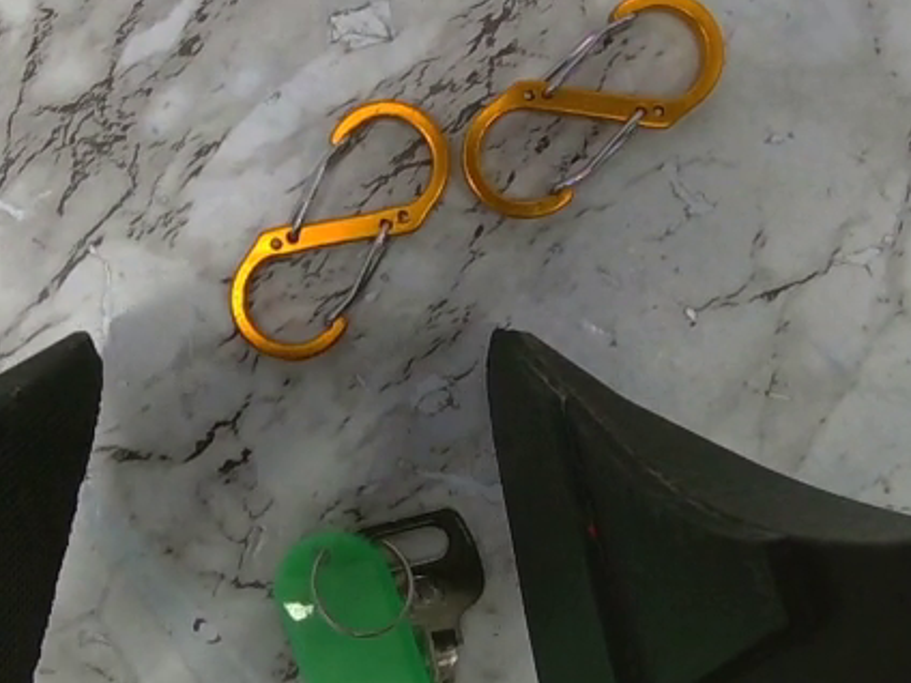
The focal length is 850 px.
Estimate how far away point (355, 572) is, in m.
0.149
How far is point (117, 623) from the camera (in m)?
0.156
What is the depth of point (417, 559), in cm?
15.2
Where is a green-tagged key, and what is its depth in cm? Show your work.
Position in the image: (362, 664)
Edge pixels: (299, 670), (412, 630)
Size in pixels = √((412 - 299)² + (670 - 630)²) = 120 px
Physical size ≈ 2.2 cm
Depth = focal length × physical size / size in pixels = 850 × 2.2 / 120 = 15.6 cm
